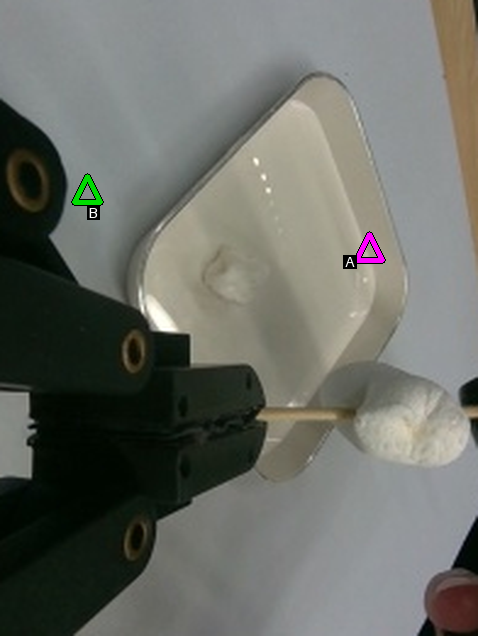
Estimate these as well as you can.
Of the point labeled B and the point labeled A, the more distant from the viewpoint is the point labeled A.
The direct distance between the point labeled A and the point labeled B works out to 175 mm.
